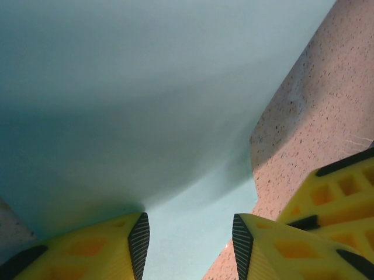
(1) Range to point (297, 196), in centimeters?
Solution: 11.1
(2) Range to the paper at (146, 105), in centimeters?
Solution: 7.9
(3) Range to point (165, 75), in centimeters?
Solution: 8.1
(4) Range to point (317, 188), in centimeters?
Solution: 10.7
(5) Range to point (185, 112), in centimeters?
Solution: 9.2
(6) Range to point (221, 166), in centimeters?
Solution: 11.9
